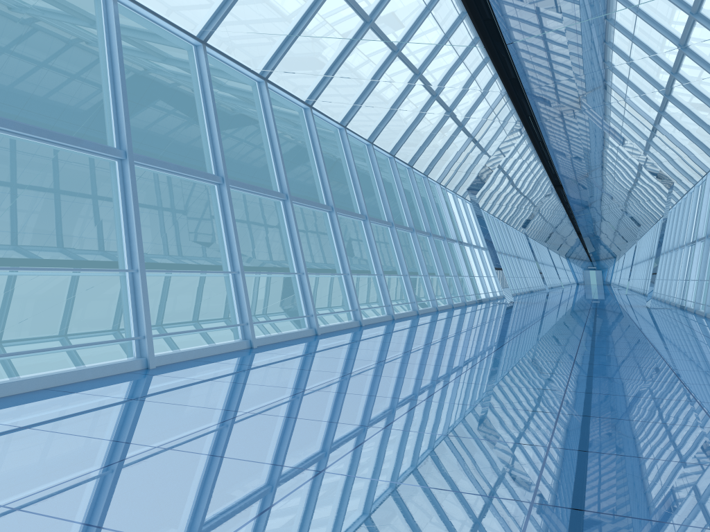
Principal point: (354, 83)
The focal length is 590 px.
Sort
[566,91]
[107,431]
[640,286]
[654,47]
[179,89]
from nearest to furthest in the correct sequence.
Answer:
[107,431], [654,47], [566,91], [640,286], [179,89]

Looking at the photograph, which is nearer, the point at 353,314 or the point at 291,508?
the point at 291,508

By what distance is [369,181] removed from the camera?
34.3 meters

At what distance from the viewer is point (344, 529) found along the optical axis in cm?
226

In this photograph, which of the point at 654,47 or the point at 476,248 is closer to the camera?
the point at 654,47

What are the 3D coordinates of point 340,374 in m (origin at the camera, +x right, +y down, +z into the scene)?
(-0.14, 2.86, 5.76)

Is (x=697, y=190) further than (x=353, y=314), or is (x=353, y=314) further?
(x=697, y=190)

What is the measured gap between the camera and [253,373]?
18.7 feet

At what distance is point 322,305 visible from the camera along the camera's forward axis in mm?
31250

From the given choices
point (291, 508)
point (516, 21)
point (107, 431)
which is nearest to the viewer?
point (291, 508)

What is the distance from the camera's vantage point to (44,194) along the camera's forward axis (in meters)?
49.8

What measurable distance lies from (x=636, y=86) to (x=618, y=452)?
23.4ft

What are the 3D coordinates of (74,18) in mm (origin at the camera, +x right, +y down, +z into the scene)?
(-26006, -6022, 54432)

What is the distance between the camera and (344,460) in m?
3.09

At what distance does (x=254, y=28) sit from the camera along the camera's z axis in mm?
8152

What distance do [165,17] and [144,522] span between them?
7.07m

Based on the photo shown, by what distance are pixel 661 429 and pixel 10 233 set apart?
56.1 metres

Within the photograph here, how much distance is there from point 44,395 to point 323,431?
242 cm

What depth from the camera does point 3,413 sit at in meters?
3.98

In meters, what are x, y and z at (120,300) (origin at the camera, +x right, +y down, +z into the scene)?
(-17.49, 16.23, 43.87)

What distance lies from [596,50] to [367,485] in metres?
6.23

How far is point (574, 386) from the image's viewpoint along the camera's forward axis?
5.34 m

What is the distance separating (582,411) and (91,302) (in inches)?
1907
